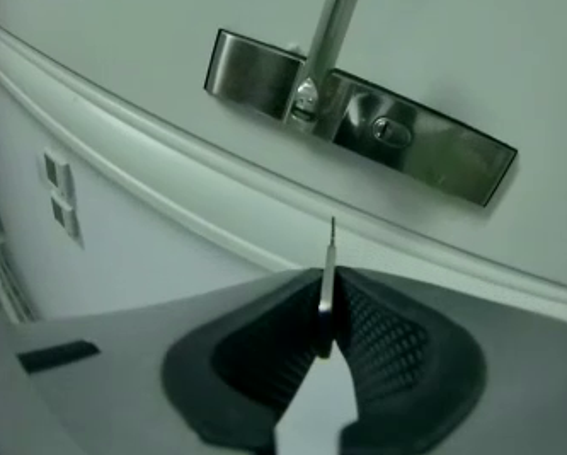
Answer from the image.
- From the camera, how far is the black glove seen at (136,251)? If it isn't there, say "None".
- None
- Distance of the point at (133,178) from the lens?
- 34.0 centimetres
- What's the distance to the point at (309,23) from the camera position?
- 18.6 centimetres
